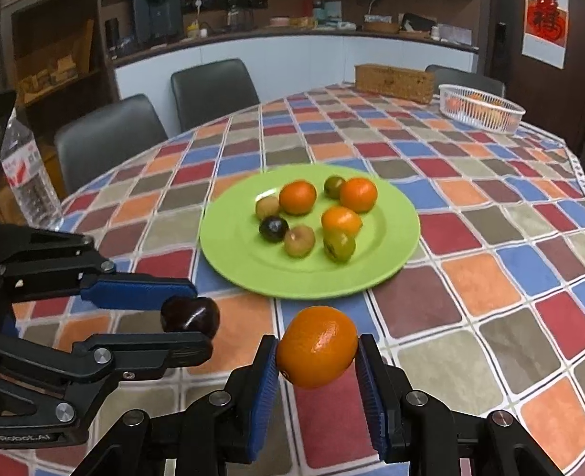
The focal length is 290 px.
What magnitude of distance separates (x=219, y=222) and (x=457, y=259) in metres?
0.25

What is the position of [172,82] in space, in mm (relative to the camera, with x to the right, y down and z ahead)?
(-485, -621, 986)

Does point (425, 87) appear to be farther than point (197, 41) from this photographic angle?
No

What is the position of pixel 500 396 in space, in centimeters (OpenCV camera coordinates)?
(14.6, 11.0, 14.7)

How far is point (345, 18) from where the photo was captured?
1.87 metres

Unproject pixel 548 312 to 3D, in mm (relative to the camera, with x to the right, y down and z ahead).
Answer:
(241, 65, 194)

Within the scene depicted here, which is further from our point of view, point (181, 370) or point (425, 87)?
point (425, 87)

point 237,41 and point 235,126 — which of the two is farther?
point 237,41

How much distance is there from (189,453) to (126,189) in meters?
0.49

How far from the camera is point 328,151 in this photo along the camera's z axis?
47.4 centimetres

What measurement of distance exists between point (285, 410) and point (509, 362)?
0.17 m

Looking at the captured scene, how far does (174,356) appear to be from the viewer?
11.0 centimetres

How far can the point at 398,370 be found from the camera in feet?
0.29

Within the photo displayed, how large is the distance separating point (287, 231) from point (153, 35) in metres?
1.50

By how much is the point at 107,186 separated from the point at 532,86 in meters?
2.50

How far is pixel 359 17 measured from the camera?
1798 millimetres

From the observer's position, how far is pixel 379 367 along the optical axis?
88mm

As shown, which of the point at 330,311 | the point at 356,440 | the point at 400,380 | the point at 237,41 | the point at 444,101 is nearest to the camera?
the point at 400,380

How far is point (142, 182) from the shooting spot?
0.46 m

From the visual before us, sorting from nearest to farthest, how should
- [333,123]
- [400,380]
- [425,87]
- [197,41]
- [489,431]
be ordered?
[489,431] → [400,380] → [333,123] → [425,87] → [197,41]

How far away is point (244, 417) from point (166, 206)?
1.175 ft

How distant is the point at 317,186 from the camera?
36.0cm

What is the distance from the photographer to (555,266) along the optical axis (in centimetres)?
23.6
